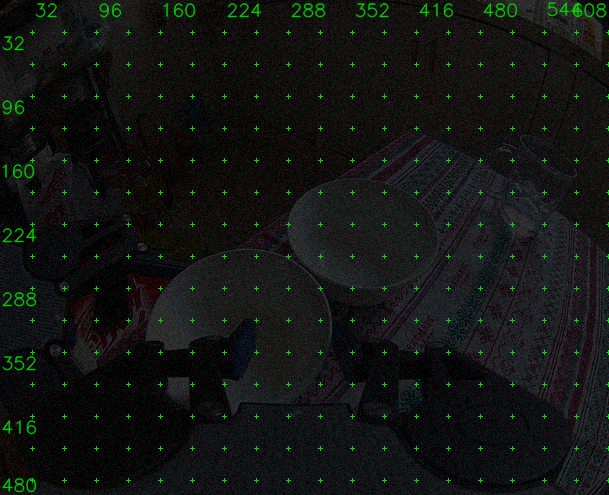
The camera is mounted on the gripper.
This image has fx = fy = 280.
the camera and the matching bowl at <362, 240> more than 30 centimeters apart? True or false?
False

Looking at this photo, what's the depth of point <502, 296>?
20.7 centimeters

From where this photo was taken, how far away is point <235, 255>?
16.9 centimeters

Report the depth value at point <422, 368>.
8.5 centimeters

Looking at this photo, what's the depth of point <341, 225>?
23.5 centimeters

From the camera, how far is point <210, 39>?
117.5 centimeters

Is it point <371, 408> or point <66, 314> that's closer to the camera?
Point <371, 408>

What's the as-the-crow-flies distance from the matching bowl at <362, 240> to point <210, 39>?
162.8 centimeters

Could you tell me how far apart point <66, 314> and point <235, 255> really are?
11.0 centimeters

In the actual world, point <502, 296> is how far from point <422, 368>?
19.1 centimeters

